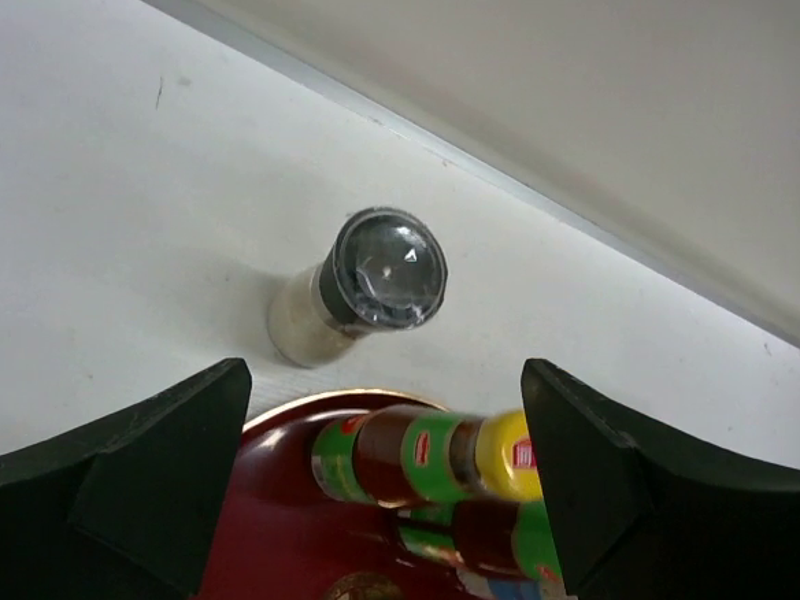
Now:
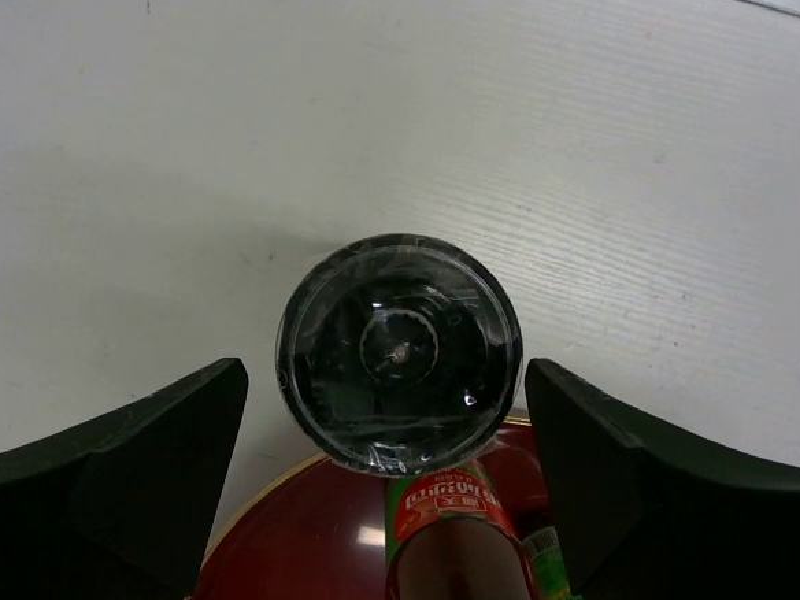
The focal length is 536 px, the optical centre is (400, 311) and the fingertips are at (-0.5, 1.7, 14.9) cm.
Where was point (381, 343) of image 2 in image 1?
[375, 266]
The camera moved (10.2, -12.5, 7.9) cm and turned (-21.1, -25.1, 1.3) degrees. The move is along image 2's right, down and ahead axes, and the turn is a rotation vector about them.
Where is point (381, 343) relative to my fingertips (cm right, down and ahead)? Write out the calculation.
Match in image 1: (375, 266)
Lens distortion: small
With the camera's turn undone = (375, 266) rotated by (21.1, 25.1, -1.3) degrees = (632, 31)
Disparity in y = 31 − 343 = -312 px
Pixels from centre = 31 − 311 = -280 px
Depth = (focal length × move down − pixels from centre × move ahead) ÷ disparity = (536 × (-12.5) − (-280) × 7.9) ÷ (-312) = (-6700 − (-2212)) ÷ (-312) = -4488 ÷ (-312) = 14.4 cm
Right of the camera = (x − centre x) × depth ÷ focal length = (381 − 400) × 14.4 ÷ 536 = -0.5 cm
Down from the camera = (y − centre y) × depth ÷ focal length = (343 − 311) × 14.4 ÷ 536 = 0.9 cm
Offset = (right, down, depth) − fingertips = (-0.5, 0.9, 14.4) − (-0.5, 1.7, 14.9) = (0.0, -0.8, -0.5) cm
Is that point where the fingertips would close? yes
